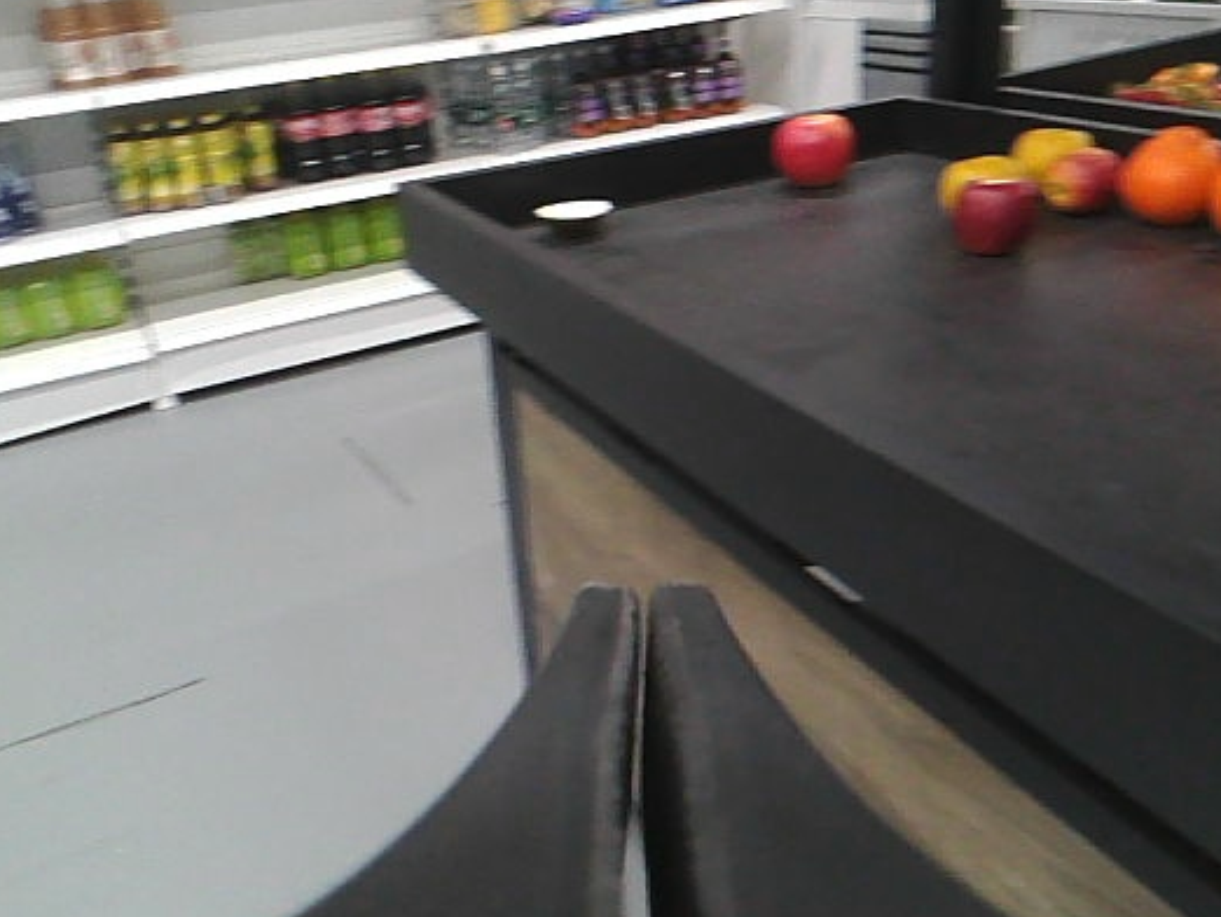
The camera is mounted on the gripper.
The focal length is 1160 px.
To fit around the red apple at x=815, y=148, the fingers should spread 0.1 m.
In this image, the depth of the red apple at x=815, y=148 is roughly 1.4 m.
